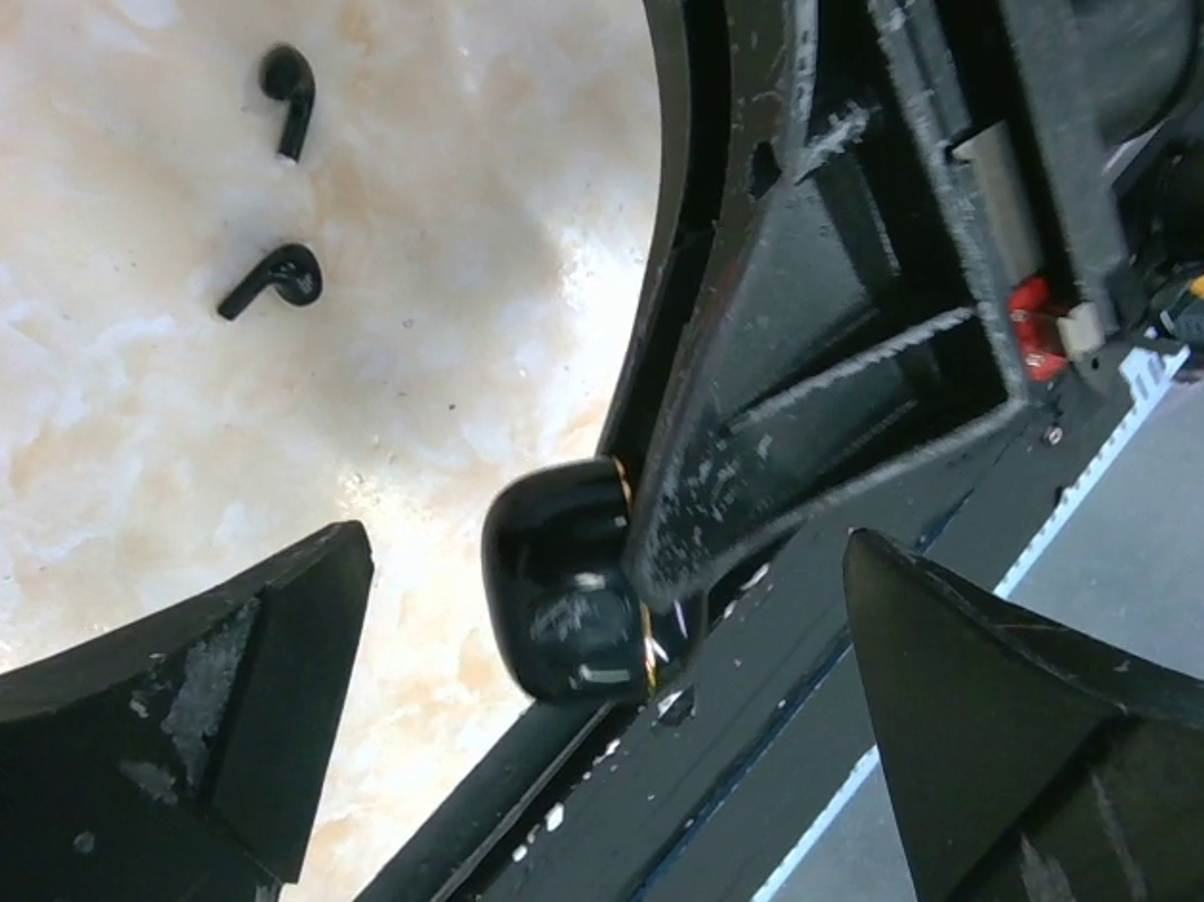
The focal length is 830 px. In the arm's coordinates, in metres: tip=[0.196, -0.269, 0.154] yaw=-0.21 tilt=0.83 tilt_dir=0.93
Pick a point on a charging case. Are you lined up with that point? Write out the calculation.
Charging case: at (560, 583)
Spot straight below the gripper: (423, 446)
Offset right in the picture ≈ -0.004 m
Offset up in the picture ≈ -0.009 m
Picture right, in the arm's axes = (cos(yaw), sin(yaw)) = (cos(-0.21), sin(-0.21)) = (0.978, -0.208)
Picture up, in the arm's axes = (-sin(yaw), cos(yaw)) = (0.208, 0.978)
Move = offset right × picture right + offset up × picture up = -0.004 × (0.978, -0.208) + (-0.009) × (0.208, 0.978) = (-0.006, -0.008) m
New position = tip + move = (0.196, -0.269) + (-0.006, -0.008) = (0.190, -0.277) m
Distance to move = √((-0.006)² + (-0.008)²) = 0.010 m
Lined up (within 0.02 m)? 0.010 < 0.02, so yes
